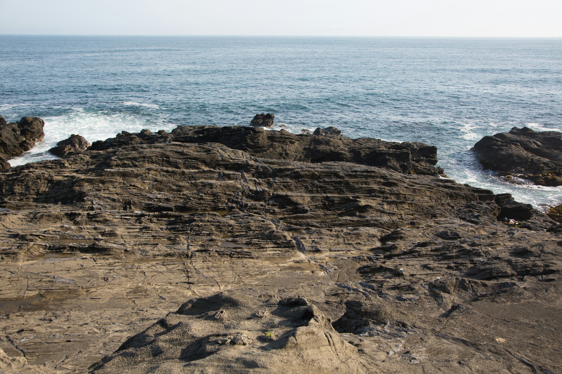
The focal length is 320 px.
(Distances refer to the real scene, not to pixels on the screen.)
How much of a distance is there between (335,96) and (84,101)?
126ft

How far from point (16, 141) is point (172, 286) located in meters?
28.5

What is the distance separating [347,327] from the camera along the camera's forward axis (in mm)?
7926

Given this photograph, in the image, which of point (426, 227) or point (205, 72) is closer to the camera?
point (426, 227)

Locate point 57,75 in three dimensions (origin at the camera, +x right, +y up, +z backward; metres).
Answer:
(-45.49, 22.80, -65.12)

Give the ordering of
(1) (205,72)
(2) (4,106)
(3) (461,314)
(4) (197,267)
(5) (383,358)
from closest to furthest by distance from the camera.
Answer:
1. (5) (383,358)
2. (3) (461,314)
3. (4) (197,267)
4. (2) (4,106)
5. (1) (205,72)

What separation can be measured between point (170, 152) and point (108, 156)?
295 centimetres

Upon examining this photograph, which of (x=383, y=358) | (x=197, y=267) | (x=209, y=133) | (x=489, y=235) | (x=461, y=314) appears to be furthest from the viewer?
(x=209, y=133)

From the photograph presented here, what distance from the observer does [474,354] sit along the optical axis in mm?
6820

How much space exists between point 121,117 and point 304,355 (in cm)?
4153

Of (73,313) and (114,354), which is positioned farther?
(73,313)

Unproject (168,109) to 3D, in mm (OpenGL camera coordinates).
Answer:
(-15533, 10641, -44031)

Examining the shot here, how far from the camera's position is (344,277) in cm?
1172

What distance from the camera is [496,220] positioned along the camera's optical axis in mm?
16406

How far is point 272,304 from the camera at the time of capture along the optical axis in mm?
8047

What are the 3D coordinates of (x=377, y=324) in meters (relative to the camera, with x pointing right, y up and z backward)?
(2.32, -3.32, -7.70)

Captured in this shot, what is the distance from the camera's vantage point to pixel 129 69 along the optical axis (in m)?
78.4

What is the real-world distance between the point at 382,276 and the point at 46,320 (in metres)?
10.5

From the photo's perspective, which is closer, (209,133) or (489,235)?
(489,235)

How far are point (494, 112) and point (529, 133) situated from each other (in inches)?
582

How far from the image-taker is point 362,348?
6613mm

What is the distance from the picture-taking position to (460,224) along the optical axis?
1501 centimetres

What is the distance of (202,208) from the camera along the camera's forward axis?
14.6 meters
